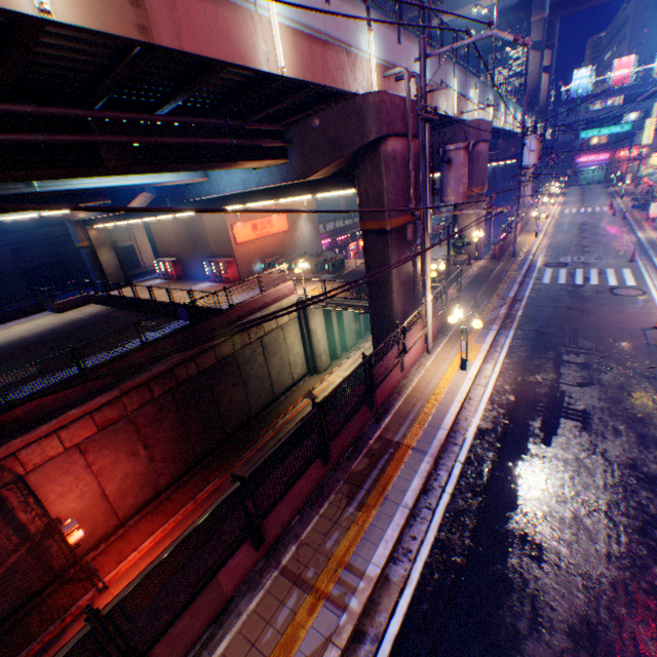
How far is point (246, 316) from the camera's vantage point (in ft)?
63.6

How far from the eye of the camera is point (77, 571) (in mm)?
13242

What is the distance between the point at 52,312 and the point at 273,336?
21.2 meters

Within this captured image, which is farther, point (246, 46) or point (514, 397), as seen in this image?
point (514, 397)

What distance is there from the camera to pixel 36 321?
25.9 m

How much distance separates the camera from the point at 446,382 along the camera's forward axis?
11.1 meters

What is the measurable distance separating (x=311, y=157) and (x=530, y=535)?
13.4 meters

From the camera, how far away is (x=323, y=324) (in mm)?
24125

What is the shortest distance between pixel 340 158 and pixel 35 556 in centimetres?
1872

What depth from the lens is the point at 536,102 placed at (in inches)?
1699

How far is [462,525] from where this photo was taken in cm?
684

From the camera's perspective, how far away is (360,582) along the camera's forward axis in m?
5.93

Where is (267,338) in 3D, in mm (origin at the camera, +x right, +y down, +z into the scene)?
(-3852, 615, 20719)

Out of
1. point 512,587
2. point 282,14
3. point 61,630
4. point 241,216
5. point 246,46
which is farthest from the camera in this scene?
point 241,216

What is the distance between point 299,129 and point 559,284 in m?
16.2

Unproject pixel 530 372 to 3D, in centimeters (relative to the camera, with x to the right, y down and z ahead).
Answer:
(698, 151, 1138)

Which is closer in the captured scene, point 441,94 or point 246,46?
point 246,46

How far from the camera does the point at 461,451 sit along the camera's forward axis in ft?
28.3

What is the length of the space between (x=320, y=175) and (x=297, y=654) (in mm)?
14225

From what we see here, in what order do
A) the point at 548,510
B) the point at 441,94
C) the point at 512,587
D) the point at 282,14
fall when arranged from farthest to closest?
the point at 441,94
the point at 282,14
the point at 548,510
the point at 512,587

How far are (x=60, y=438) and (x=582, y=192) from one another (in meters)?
74.7

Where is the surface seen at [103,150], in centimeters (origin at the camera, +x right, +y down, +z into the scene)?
(-571, -451, 832)
